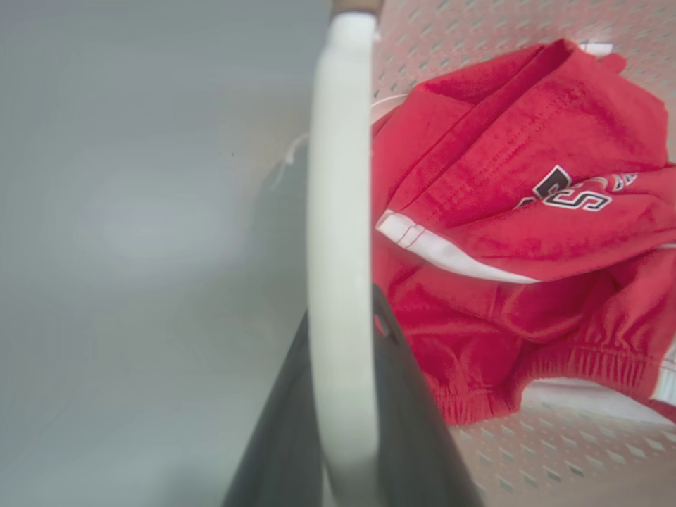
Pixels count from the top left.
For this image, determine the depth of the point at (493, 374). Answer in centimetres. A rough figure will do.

Approx. 17cm.

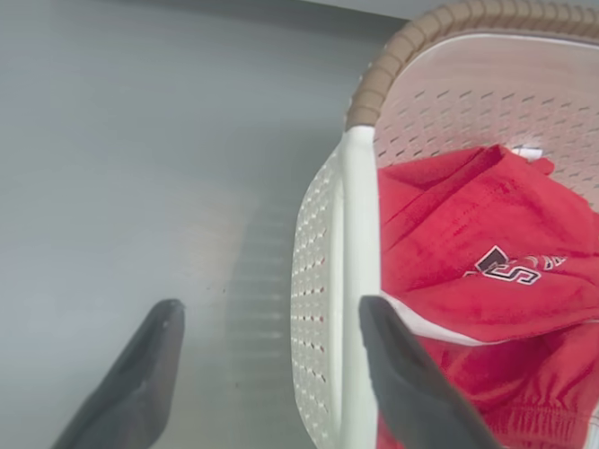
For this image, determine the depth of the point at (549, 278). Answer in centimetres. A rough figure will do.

Approx. 25cm.

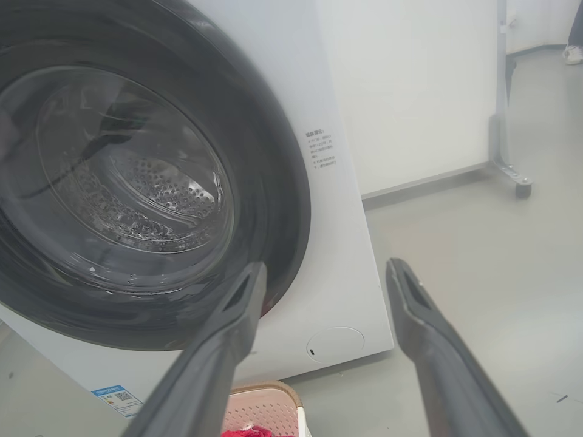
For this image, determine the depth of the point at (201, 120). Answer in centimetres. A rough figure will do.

Approx. 34cm.

